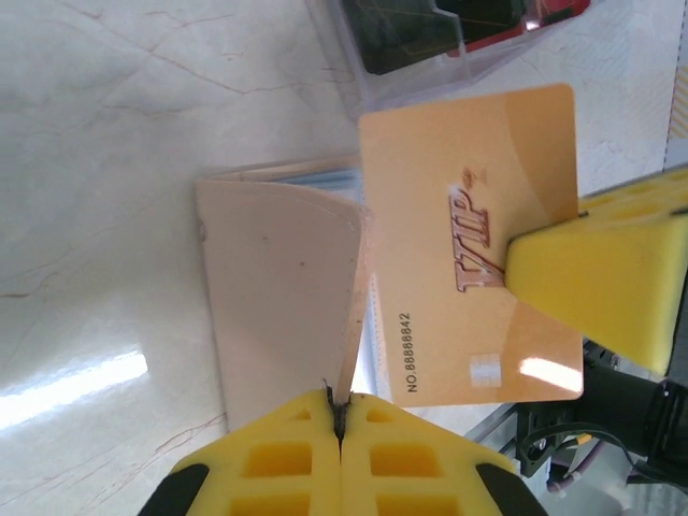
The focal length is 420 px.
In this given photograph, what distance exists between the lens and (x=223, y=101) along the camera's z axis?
13.7 cm

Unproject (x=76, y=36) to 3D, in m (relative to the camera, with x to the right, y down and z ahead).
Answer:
(-0.068, -0.058, 0.109)

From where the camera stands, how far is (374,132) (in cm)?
11.1

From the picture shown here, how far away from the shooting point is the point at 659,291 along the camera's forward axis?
0.086 m

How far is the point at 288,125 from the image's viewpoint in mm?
154

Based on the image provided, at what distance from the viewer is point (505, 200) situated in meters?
0.110

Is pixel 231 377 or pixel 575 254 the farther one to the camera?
pixel 231 377

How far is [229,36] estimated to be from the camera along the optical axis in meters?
0.135

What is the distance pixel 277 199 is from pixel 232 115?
4.6 cm

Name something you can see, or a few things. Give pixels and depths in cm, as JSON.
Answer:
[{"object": "red card", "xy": [538, 16], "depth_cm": 15.9}, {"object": "gold card", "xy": [462, 215], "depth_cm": 11.3}, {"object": "black card", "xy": [409, 32], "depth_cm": 14.7}]

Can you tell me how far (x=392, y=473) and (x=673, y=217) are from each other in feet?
0.247

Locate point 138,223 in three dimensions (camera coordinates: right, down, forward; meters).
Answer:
(-0.060, -0.011, 0.126)

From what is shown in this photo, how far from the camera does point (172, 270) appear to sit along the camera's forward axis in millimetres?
134

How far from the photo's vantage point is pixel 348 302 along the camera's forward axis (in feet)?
0.320

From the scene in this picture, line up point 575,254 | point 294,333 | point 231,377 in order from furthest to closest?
point 231,377 → point 294,333 → point 575,254

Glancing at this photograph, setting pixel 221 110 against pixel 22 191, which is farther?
pixel 221 110

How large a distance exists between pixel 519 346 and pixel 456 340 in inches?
0.70

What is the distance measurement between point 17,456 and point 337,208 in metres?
0.111
